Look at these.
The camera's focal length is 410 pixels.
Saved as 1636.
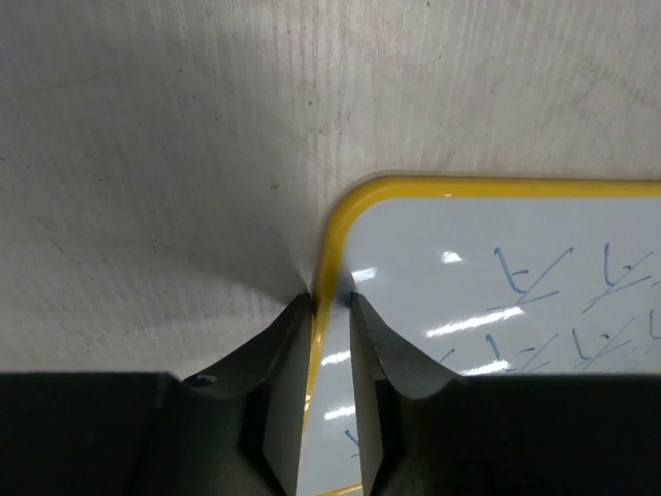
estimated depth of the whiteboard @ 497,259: 175 mm
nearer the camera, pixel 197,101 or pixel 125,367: pixel 197,101
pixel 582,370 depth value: 272 mm
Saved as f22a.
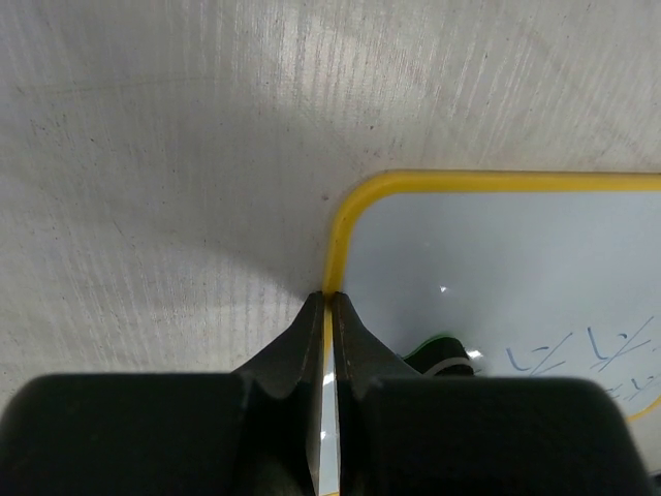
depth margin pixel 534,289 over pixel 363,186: 48 mm
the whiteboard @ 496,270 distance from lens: 172 mm
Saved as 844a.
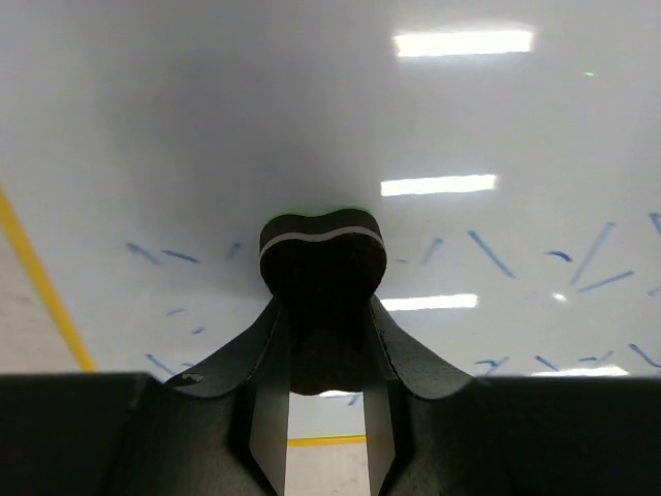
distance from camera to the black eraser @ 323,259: 122 mm
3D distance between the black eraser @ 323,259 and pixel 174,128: 61 mm
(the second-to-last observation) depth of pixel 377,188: 137 mm
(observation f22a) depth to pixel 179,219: 126 mm
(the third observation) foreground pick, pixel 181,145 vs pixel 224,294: pixel 181,145
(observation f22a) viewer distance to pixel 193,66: 103 mm
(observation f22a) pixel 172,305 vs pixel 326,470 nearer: pixel 172,305
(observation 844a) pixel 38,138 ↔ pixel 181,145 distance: 43 mm
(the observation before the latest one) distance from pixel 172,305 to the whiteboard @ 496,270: 130 mm
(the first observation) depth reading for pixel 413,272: 164 mm
